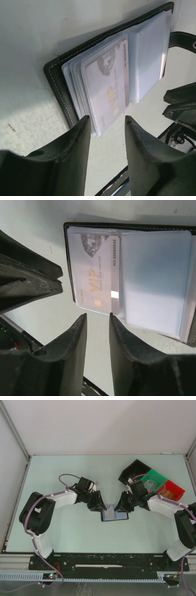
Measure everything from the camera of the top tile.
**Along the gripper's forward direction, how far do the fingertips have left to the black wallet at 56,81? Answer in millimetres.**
15 mm.

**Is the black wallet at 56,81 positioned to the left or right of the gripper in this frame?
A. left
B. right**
A

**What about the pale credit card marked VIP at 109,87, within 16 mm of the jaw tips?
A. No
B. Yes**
A

